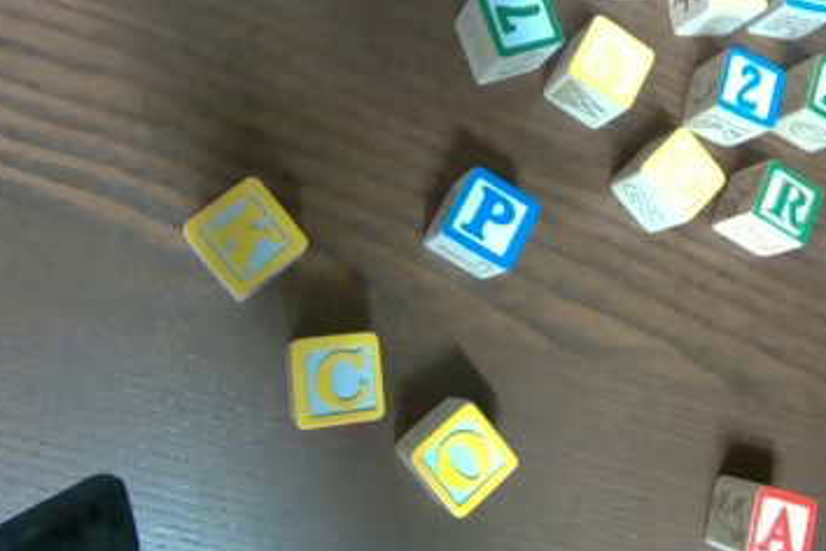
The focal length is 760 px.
Input: How far should I advance the hand so its fingertips are level with the cube located at (246, 239)?
Output: 15.9 cm.
Input: need to line the fingers up with the cube located at (246, 239), which way, left or right?
Output: Left.
